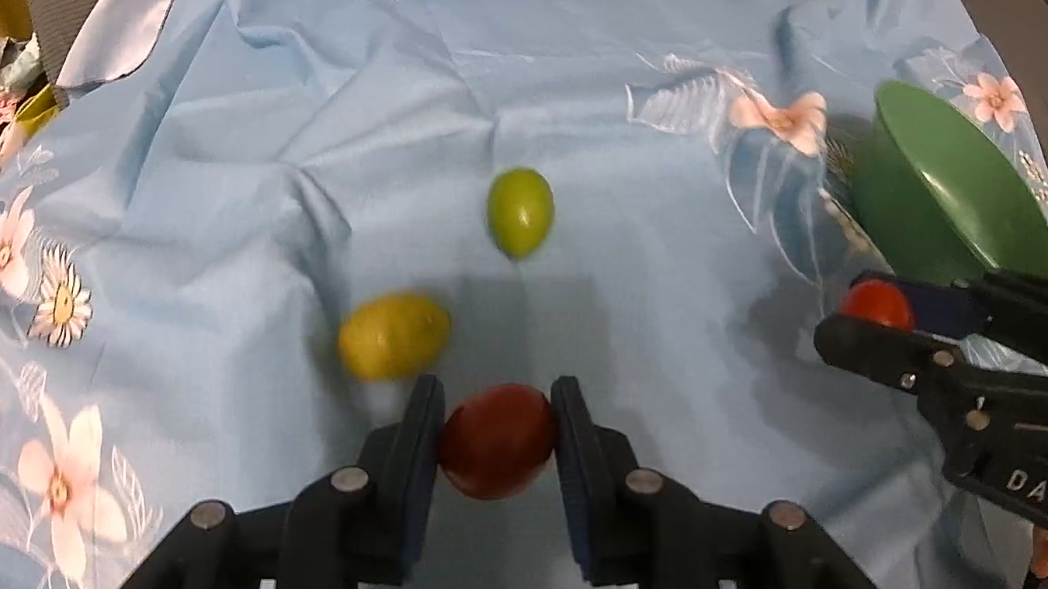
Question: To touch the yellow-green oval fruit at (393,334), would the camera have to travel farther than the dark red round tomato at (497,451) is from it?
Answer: Yes

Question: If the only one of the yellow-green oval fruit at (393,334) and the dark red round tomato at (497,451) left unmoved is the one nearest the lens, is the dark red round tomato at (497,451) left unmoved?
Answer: Yes

